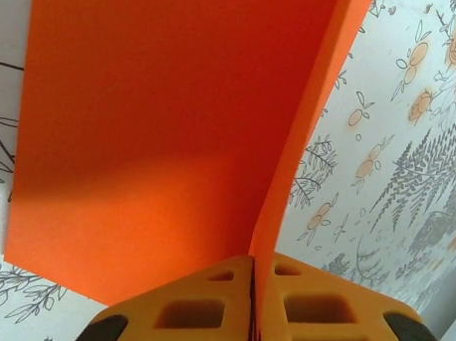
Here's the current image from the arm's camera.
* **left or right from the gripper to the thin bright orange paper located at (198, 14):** left
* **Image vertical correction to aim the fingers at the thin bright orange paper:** up
